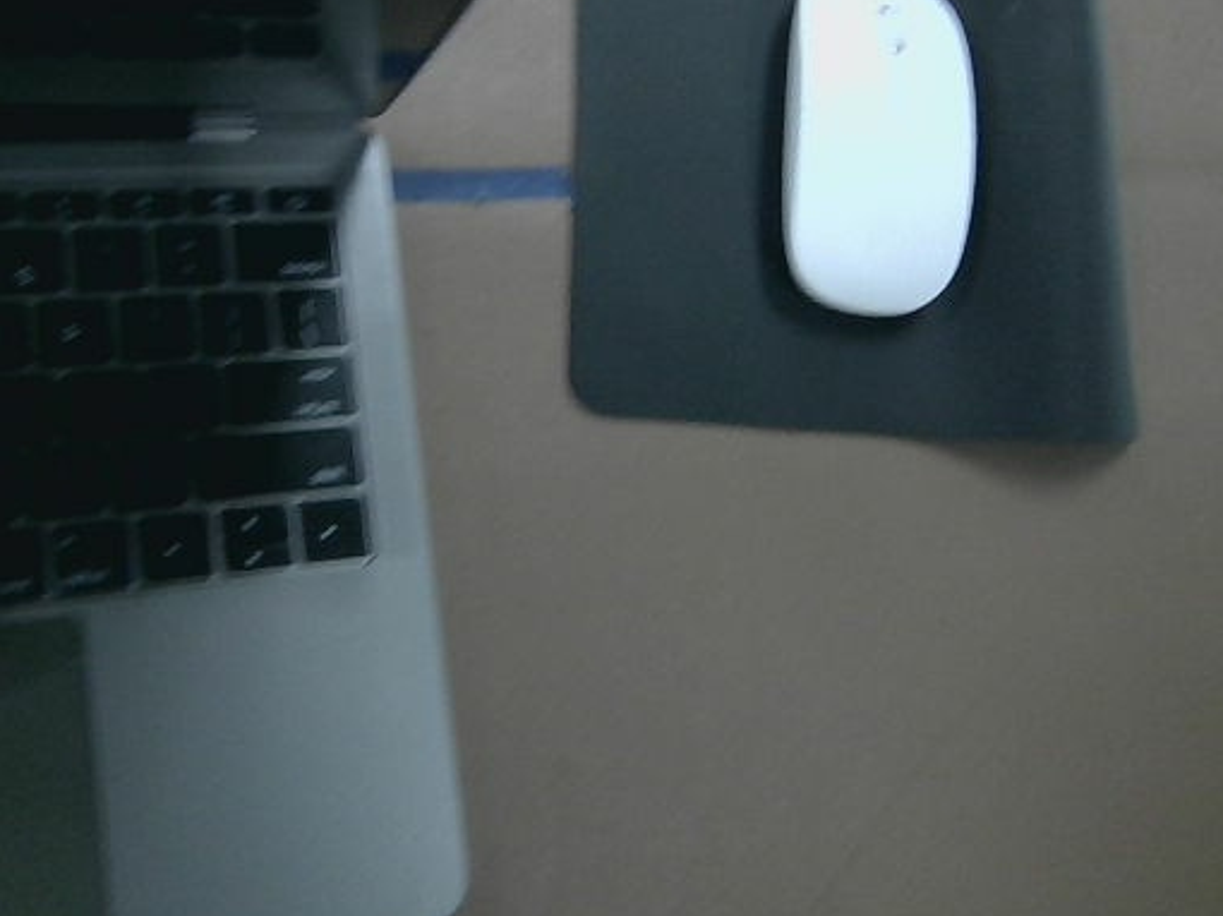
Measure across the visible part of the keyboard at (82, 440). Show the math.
Physical span ≈ 10.0 cm
Opposite edges: (78, 192), (86, 592)
Span in the image = √((86 - 78)² + (592 - 192)²) = 400 px
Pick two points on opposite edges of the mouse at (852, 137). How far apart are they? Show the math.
Physical span ≈ 6.0 cm
Opposite edges: (785, 137), (974, 137)
Span in the image = 974 - 785 = 189 px
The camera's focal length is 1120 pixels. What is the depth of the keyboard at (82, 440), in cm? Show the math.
Distance = focal length × physical span / span in the image = 1120 × 10.0 / 400 = 28.0 cm
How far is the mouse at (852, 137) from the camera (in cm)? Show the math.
Distance = focal length × physical span / span in the image = 1120 × 6.0 / 189 = 35.6 cm
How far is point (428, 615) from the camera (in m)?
0.293
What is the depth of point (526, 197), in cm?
32.3
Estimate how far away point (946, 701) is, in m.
0.336
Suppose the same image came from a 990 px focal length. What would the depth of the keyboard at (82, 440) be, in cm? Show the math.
Distance = focal length × physical span / span in the image = 990 × 10.0 / 400 = 24.8 cm
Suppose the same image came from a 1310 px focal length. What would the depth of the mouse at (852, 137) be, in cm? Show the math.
Distance = focal length × physical span / span in the image = 1310 × 6.0 / 189 = 41.6 cm
